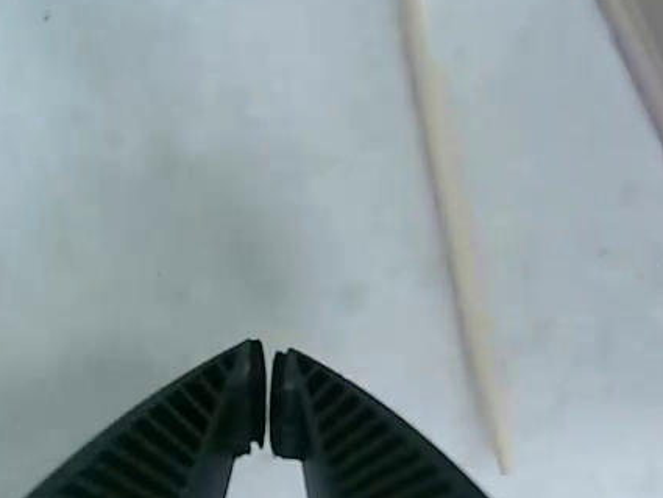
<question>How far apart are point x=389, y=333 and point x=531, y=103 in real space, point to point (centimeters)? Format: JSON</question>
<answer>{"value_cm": 6.7}</answer>
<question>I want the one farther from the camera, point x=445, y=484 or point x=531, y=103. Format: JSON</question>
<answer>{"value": "point x=531, y=103"}</answer>
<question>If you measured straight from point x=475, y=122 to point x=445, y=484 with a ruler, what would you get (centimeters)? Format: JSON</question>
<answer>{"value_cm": 10.1}</answer>
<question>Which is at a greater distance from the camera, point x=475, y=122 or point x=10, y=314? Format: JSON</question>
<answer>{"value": "point x=475, y=122"}</answer>
